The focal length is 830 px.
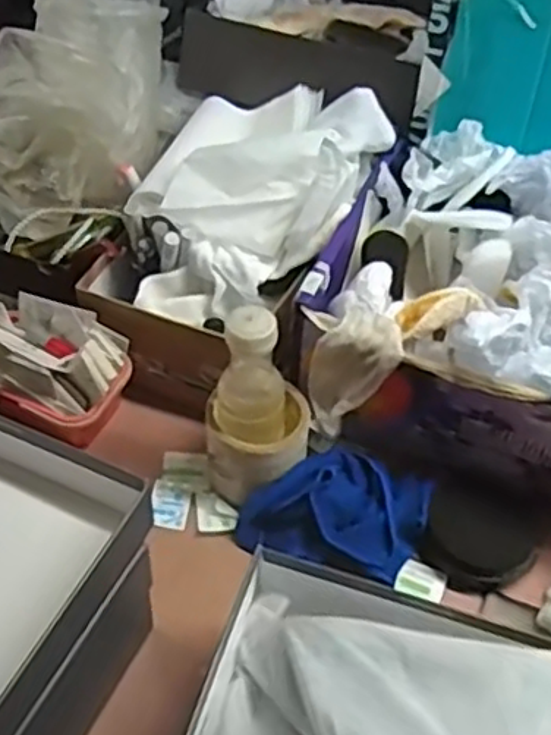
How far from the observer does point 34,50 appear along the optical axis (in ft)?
2.772

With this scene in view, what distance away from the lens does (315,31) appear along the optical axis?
91.7 centimetres

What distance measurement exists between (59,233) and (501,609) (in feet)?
1.801

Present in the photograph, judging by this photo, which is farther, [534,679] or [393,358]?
[393,358]

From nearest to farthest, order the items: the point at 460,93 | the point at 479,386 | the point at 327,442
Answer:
1. the point at 479,386
2. the point at 327,442
3. the point at 460,93

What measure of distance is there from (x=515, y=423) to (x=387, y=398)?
0.335 ft

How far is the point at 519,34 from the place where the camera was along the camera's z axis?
2.529ft

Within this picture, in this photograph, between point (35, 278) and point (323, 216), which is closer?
point (323, 216)

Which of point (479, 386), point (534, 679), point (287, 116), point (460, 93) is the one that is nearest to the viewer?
point (534, 679)

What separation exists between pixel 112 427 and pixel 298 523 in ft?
0.836

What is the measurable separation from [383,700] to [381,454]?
29.3 centimetres

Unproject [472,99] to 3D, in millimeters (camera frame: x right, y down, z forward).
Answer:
(195, -267, 831)

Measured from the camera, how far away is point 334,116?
33.07 inches

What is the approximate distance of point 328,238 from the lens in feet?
2.583

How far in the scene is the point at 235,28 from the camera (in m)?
0.959

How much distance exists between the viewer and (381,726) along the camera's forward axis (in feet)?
1.537

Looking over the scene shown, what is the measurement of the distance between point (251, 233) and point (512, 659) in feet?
1.391

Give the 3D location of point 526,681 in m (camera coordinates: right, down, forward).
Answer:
(0.144, 0.180, 0.515)

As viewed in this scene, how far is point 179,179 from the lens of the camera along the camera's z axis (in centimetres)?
76.3

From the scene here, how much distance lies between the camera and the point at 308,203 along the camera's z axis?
29.76 inches

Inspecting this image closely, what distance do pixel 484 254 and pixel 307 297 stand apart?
162 mm

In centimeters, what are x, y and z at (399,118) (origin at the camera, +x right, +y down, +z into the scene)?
(13.0, -26.2, 87.3)

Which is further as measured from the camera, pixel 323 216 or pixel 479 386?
pixel 323 216
